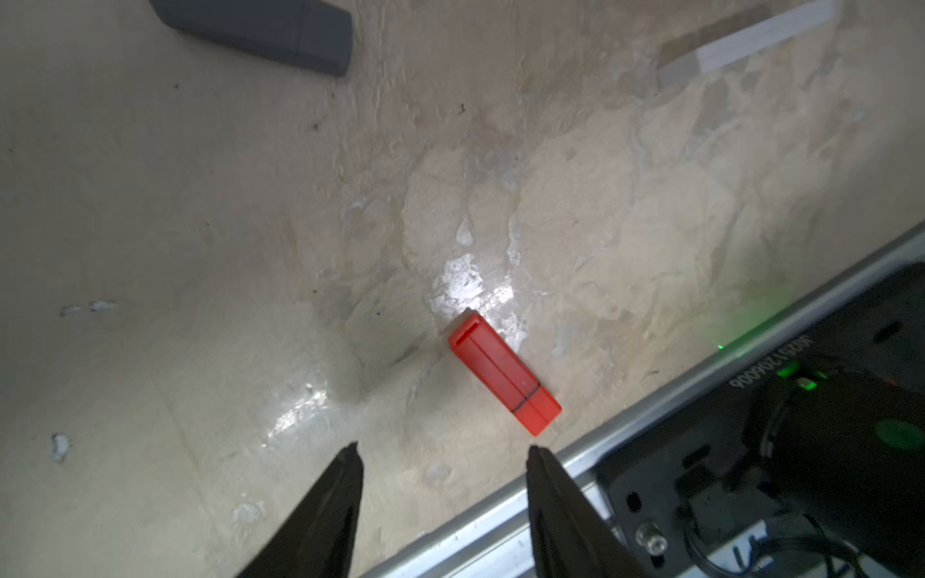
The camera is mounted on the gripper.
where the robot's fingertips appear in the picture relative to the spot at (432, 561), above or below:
above
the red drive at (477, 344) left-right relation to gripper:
right
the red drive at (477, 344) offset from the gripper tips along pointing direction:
4 cm
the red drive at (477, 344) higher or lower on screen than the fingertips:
higher
